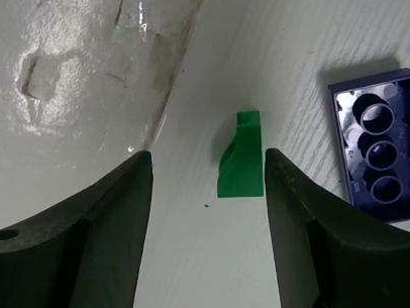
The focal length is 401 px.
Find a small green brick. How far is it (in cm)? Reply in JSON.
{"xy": [240, 159], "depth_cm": 15.8}
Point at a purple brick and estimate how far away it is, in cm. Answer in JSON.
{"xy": [382, 145], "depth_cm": 15.8}
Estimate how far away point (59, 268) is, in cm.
6.4
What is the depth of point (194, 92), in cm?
16.3
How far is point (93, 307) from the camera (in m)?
0.081
